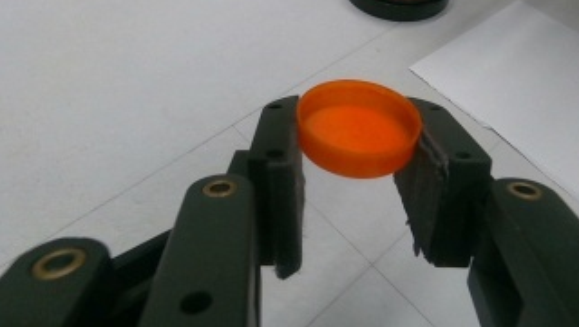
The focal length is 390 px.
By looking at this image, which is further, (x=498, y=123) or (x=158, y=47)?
(x=158, y=47)

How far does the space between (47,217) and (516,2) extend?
0.942 ft

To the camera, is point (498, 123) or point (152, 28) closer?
point (498, 123)

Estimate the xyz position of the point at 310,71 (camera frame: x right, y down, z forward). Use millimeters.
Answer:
(12, -50, 212)

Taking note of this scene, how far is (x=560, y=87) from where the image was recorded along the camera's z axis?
0.659 ft

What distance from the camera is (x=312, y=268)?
0.151 meters

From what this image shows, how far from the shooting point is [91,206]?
0.553 ft

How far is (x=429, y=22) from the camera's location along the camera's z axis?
0.234 m

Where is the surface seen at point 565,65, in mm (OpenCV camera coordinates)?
(157, -56, 210)

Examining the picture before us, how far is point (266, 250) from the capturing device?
8.5 centimetres

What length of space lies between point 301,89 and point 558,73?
0.473 feet

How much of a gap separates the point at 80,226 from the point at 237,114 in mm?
83

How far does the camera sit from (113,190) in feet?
0.567

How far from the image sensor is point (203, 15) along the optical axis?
0.240 m

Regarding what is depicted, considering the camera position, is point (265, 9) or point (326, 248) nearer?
point (326, 248)

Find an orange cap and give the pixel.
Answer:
(357, 129)

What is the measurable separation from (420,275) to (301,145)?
8.6 cm

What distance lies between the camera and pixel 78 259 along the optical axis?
61 mm
